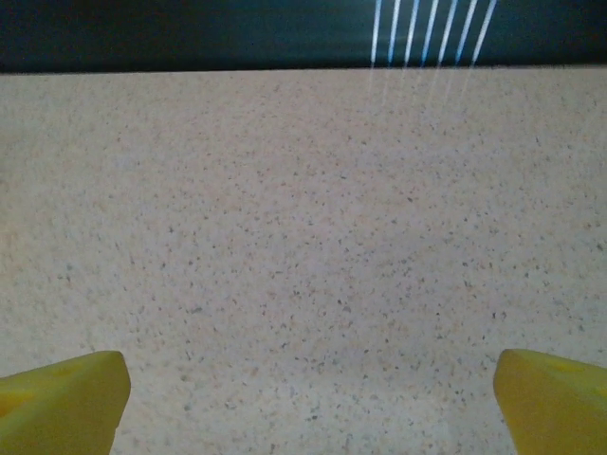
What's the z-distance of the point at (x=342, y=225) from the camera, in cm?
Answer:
Roughly 28.4 cm.
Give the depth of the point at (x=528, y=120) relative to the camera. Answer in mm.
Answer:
Roughly 340 mm.
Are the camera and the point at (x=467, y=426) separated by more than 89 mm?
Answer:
Yes.
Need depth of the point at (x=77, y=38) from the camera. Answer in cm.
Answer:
Roughly 40.7 cm.
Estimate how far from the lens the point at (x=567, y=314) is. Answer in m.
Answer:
Roughly 0.236 m.
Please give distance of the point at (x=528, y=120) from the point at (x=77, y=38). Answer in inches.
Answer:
Roughly 18.8 in.
